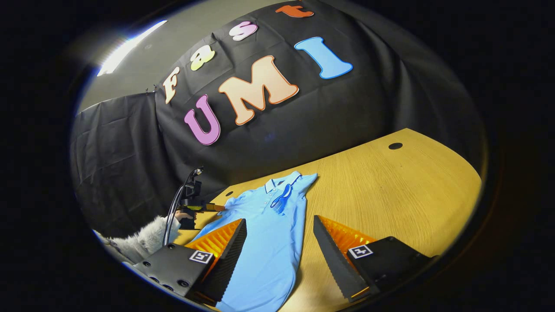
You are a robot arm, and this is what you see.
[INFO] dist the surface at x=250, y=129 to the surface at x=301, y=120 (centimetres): 26.0
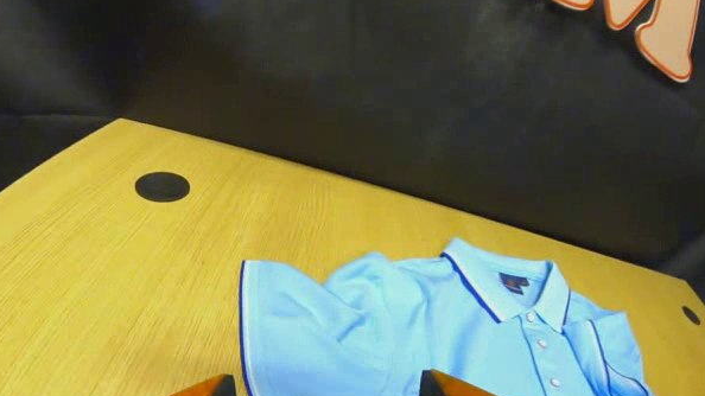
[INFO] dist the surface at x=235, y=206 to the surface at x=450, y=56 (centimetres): 28.3
